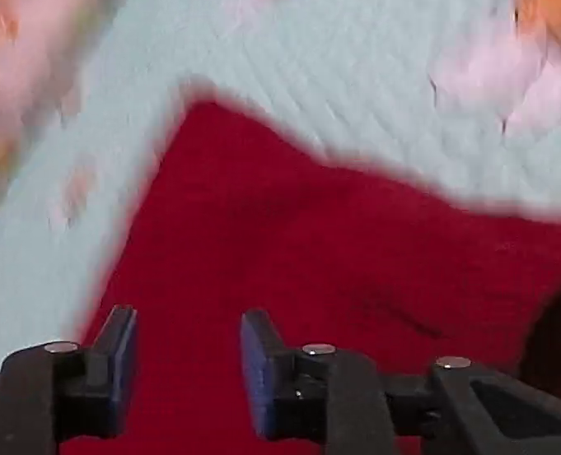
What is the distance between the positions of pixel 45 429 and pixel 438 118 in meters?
0.23

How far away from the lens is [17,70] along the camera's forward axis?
106.2cm

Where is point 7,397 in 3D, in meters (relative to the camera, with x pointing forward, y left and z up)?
(0.078, 0.037, -0.025)

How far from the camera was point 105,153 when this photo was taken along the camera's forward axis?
637 millimetres

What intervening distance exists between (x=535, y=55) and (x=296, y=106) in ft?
0.56

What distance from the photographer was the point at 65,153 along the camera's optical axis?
776 mm

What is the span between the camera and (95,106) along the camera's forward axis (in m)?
0.80

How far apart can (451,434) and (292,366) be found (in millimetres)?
33

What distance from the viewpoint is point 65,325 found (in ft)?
1.51

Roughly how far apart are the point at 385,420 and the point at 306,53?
0.35 m

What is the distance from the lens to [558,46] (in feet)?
0.76

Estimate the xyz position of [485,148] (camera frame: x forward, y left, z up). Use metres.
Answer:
(0.236, -0.083, 0.030)

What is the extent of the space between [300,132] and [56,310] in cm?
27.6

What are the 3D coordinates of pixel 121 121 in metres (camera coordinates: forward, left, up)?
(0.656, 0.174, 0.117)

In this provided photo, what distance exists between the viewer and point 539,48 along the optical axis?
0.24 metres

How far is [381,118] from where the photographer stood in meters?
0.30

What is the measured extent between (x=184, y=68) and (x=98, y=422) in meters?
0.53

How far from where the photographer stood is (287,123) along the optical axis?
0.37 metres
